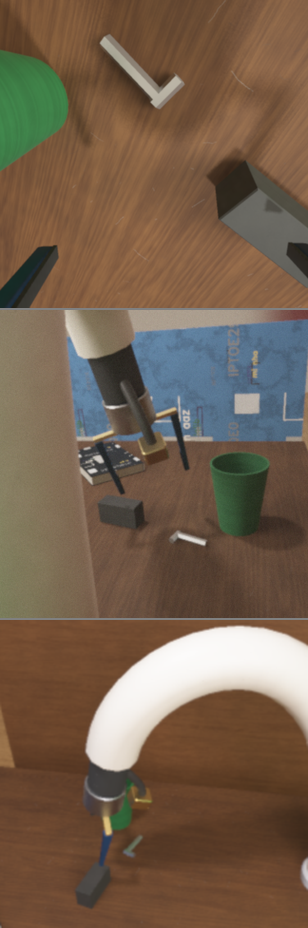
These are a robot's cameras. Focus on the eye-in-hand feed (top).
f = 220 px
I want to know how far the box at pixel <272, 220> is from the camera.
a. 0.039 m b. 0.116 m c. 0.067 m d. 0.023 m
b
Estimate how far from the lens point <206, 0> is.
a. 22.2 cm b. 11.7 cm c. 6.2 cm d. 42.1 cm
b
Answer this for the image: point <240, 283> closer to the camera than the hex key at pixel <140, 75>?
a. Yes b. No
b
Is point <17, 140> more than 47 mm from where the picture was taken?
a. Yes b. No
a
